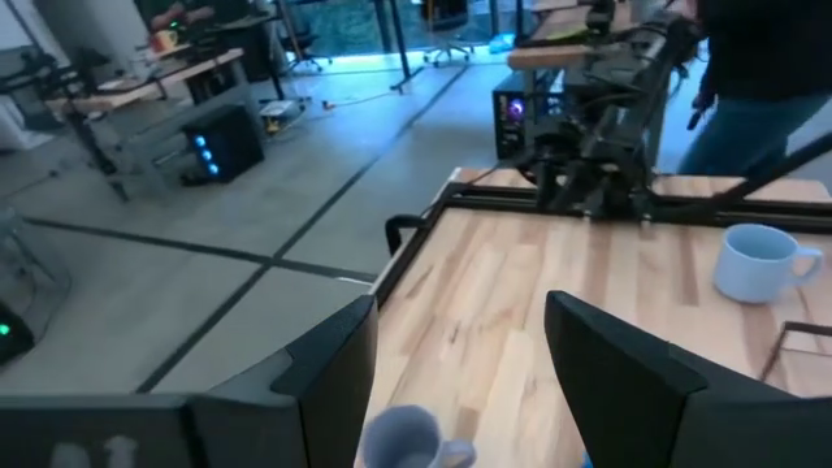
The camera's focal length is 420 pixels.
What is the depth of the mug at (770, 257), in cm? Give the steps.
Physical span ≈ 10.8 cm
Opposite edges: (759, 303), (778, 231)
Span in the image = √((778 − 759)² + (303 − 231)²) = 74 px
Depth = focal length × physical span ÷ span in the image = 420 × 10.8 ÷ 74 = 61.3 cm
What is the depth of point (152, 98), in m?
2.79
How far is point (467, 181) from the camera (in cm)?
103.6
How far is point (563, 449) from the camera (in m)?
0.50
